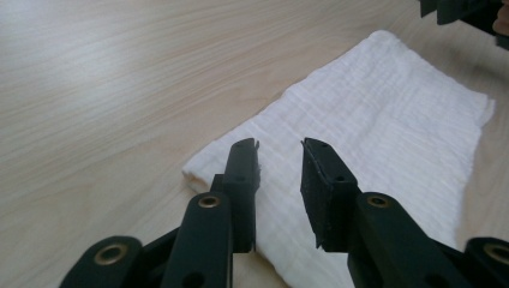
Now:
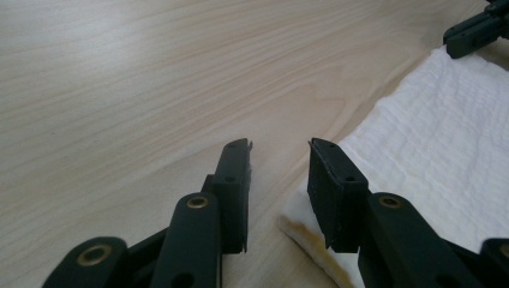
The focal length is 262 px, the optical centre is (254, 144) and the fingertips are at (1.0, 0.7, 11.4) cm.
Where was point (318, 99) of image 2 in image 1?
[241, 99]
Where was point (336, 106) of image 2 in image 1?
[258, 104]
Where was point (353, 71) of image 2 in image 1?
[280, 74]
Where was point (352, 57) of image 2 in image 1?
[281, 62]
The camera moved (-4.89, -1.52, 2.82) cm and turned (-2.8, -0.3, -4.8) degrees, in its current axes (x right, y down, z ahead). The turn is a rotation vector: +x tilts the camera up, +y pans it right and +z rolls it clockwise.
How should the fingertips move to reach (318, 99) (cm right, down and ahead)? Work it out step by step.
Same point in image 1: (241, 99)
Lens distortion: small
With the camera's turn undone = (241, 99) rotated by (2.8, 0.3, 4.8) degrees = (247, 85)
Disparity in x = 247 - 318 = -71 px
Pixels from centre = 247 - 254 = -7 px
Depth = (focal length × move right - pixels from centre × move ahead) / disparity = (262 × (-4.89) - (-7) × 2.82) / (-71) = (-1281.18 - (-19.74)) / (-71) = -1261.44 / (-71) = 17.8 cm
Right of the camera = (x - centre x) × depth / focal length = (318 - 254) × 17.8 / 262 = 4.3 cm
Down from the camera = (y - centre y) × depth / focal length = (99 - 144) × 17.8 / 262 = -3.1 cm
From the fingertips = (right, down, depth) - fingertips = (4.3, -3.1, 17.8) - (1.0, 0.7, 11.4) = (3.3, -3.8, 6.4) cm
Between the fingers? no
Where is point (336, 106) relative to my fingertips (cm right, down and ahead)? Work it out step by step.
Same point in image 1: (258, 104)
Lens distortion: small
With the camera's turn undone = (258, 104) rotated by (2.8, 0.3, 4.8) degrees = (263, 91)
Disparity in x = 263 - 336 = -73 px
Pixels from centre = 263 - 254 = 9 px
Depth = (focal length × move right - pixels from centre × move ahead) / disparity = (262 × (-4.89) - 9 × 2.82) / (-73) = (-1281.18 - 25.38) / (-73) = -1306.56 / (-73) = 17.9 cm
Right of the camera = (x - centre x) × depth / focal length = (336 - 254) × 17.9 / 262 = 5.6 cm
Down from the camera = (y - centre y) × depth / focal length = (106 - 144) × 17.9 / 262 = -2.6 cm
From the fingertips = (right, down, depth) - fingertips = (5.6, -2.6, 17.9) - (1.0, 0.7, 11.4) = (4.6, -3.3, 6.5) cm
Between the fingers? no
